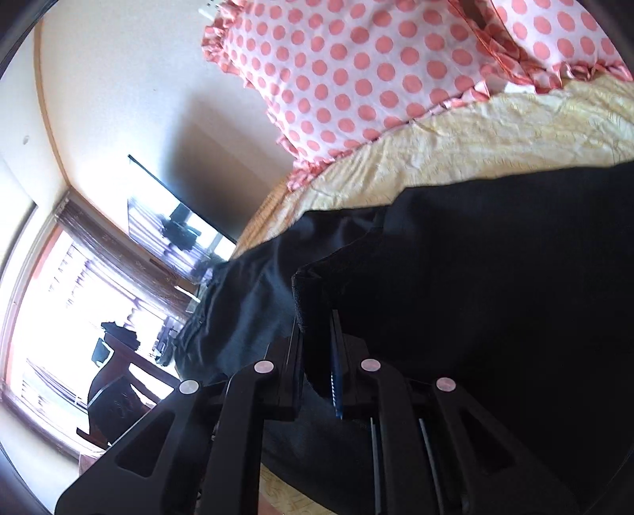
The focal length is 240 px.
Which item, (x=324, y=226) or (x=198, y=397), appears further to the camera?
(x=324, y=226)

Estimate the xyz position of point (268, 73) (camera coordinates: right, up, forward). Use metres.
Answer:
(-0.092, 0.350, 0.361)

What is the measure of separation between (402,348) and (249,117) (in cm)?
68.5

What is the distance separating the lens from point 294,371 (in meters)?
0.078

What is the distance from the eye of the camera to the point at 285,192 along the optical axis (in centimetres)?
55.6

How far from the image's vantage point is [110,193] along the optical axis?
1.468 metres

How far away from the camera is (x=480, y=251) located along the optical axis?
0.123 metres

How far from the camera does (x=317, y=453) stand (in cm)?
12.5

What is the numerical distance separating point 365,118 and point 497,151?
231mm

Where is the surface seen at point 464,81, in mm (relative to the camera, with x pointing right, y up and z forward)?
(199, 237, 219)

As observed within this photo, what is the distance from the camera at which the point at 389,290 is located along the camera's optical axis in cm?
14.4

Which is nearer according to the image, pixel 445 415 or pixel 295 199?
pixel 445 415

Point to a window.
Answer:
(60, 317)

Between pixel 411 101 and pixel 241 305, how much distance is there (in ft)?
1.262

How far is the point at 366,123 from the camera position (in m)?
0.347

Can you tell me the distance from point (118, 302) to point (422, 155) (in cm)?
429.5

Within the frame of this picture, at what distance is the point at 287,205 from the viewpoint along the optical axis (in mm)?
483

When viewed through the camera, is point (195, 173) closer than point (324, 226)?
No
